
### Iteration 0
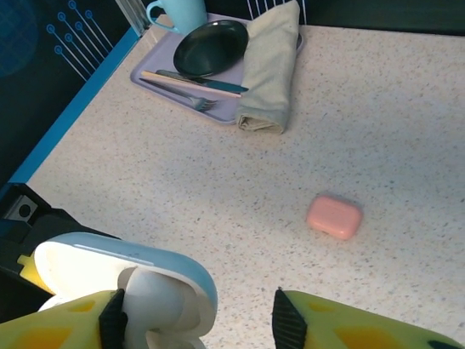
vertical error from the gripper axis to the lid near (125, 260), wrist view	Up: 0.015 metres

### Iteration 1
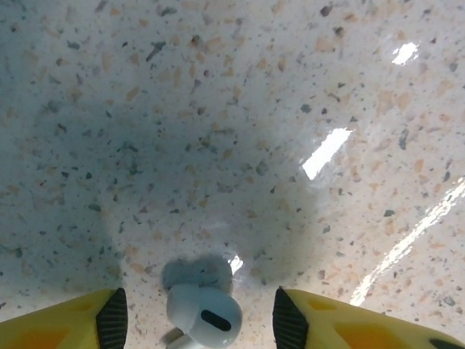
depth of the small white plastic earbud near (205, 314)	0.089 metres
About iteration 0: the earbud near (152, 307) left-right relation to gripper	Left
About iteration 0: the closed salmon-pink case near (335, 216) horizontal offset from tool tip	Right: 0.164 metres
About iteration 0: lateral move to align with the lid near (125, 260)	Left: 0.020 metres
